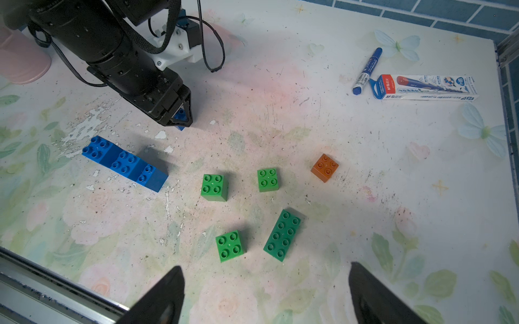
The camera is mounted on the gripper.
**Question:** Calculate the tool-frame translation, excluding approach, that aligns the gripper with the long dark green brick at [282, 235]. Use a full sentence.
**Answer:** The sideways and vertical offset from the gripper's axis to the long dark green brick at [282, 235] is 2.9 centimeters to the right and 11.5 centimeters down.

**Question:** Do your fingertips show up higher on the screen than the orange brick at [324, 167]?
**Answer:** No.

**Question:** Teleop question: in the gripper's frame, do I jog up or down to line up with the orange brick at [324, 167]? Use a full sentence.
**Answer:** In the gripper's own frame, pointing straight at the orange brick at [324, 167] requires the gripper to move down.

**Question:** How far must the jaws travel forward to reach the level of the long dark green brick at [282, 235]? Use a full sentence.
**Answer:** Only counting the approach direction, the long dark green brick at [282, 235] is forward of the fingertip plane by 13.5 centimeters.

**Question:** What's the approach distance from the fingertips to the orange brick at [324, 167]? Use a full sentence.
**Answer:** The forward distance from the fingertips along the tool axis to the orange brick at [324, 167] is 20.6 centimeters.

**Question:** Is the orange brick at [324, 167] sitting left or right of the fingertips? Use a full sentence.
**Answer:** To grasp the orange brick at [324, 167], the jaws have to slide right.

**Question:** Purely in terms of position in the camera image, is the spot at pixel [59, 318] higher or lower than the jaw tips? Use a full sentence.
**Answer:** In the camera image, the spot at pixel [59, 318] appears lower than the jaw tips.

